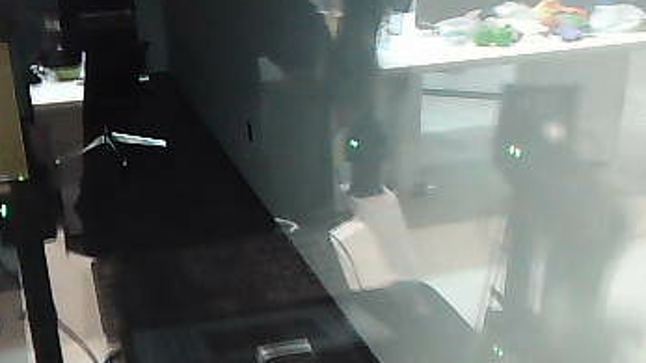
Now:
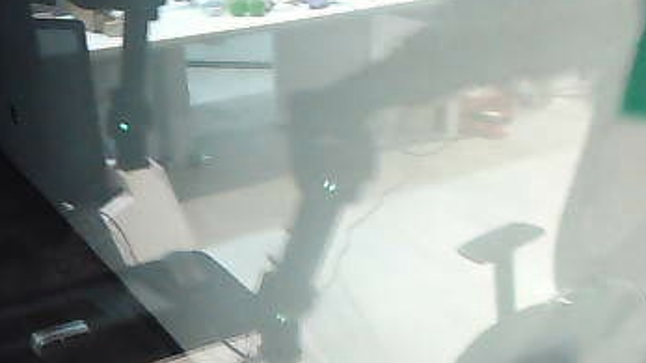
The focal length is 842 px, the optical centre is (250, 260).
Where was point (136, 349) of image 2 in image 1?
out of view
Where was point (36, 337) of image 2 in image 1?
[261, 351]
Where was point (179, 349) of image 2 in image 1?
out of view
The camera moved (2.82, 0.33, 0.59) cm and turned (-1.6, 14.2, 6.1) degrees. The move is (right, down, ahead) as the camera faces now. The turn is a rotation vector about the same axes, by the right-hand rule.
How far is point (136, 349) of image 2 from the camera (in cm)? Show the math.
Same point in image 1: out of view, so can't triangulate
Estimated depth ≈ 129.0 cm
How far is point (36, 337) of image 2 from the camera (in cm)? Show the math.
Same point in image 1: (261, 351)
Lens distortion: small
With the camera's turn undone = (261, 351) rotated by (1.6, -14.2, -6.1) degrees = (58, 339)
Parallax in x = 58 - 36 = 22 px
Pixels from centre = 58 - 250 = -192 px
Depth = (focal length × move right - pixels from centre × move ahead) / parallax = (842 × 2.82 - (-192) × 0.59) / 22 = (2374.44 - (-113.28)) / 22 = 2487.72 / 22 = 113.1 cm
